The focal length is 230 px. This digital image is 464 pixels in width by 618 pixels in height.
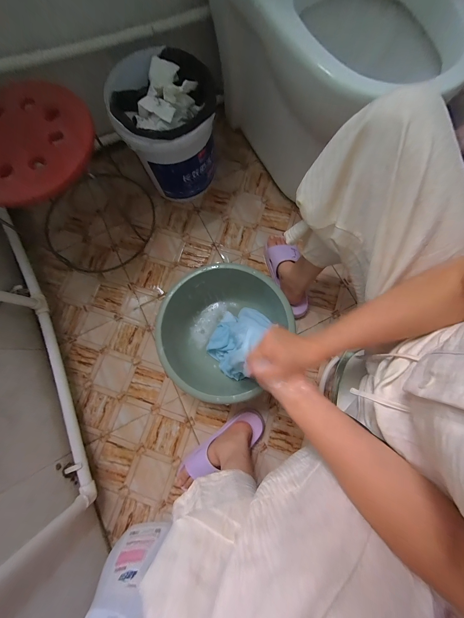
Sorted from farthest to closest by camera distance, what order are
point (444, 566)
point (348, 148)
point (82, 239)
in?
1. point (82, 239)
2. point (348, 148)
3. point (444, 566)

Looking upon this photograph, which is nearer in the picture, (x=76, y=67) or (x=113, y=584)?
(x=113, y=584)

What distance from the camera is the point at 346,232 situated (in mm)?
372

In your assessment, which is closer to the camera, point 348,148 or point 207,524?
point 207,524

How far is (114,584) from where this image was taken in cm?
41.6

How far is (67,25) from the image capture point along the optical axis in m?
0.538

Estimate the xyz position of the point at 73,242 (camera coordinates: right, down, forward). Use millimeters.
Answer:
(-526, -221, 751)

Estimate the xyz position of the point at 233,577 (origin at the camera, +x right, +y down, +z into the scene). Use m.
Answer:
(0.001, 0.268, 0.226)

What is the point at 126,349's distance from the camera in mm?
675

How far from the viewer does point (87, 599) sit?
0.477 metres

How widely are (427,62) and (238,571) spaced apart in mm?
925

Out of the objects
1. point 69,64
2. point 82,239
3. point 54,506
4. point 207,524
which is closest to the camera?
point 207,524

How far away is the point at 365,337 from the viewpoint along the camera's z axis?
0.321 meters

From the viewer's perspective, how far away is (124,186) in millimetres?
787

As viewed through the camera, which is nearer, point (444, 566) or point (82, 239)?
point (444, 566)

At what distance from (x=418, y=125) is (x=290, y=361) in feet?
1.111

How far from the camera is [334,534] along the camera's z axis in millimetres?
252

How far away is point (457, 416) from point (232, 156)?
88.7cm

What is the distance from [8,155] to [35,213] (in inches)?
12.63

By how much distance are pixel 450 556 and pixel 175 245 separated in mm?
791

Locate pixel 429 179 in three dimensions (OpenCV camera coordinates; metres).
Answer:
(0.254, -0.167, 0.291)

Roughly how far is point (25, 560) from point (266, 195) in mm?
1033

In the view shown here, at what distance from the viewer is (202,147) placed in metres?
0.597
